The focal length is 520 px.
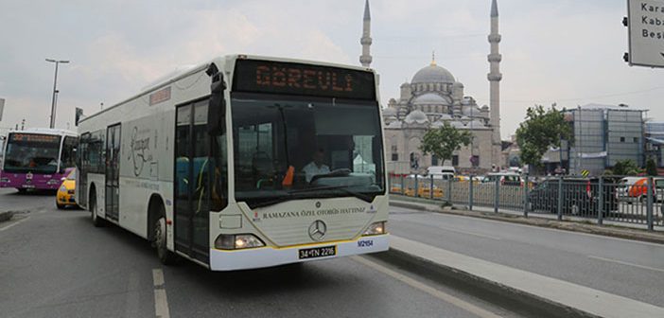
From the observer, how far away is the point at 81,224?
43.5 ft

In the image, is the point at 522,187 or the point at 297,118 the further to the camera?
the point at 522,187

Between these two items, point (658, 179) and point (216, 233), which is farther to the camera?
point (658, 179)

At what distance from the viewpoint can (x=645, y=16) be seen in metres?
12.5

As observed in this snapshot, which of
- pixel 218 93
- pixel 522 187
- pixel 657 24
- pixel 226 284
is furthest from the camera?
pixel 522 187

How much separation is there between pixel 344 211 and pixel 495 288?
1963mm

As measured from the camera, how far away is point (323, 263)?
26.6ft

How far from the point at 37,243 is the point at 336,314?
24.5 ft

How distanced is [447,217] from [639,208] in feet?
20.0

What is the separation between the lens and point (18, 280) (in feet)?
23.0

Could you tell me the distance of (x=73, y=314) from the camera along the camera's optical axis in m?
5.43

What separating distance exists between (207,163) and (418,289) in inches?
118

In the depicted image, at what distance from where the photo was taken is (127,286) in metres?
6.62

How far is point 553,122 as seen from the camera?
180 feet

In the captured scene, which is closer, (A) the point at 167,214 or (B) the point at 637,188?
(A) the point at 167,214

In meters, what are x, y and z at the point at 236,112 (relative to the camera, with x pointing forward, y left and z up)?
(5.86, 1.07, 0.53)

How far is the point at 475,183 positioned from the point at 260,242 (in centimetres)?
1530

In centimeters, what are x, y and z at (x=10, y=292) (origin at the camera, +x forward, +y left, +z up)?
(636, 393, -164)

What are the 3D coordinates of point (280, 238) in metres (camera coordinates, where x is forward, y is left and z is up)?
(5.96, 0.59, -0.91)

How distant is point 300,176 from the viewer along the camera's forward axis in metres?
6.11

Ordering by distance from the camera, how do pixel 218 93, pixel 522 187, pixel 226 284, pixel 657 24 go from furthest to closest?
pixel 522 187
pixel 657 24
pixel 226 284
pixel 218 93

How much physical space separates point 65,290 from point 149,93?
339cm

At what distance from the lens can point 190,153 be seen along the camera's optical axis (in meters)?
6.62
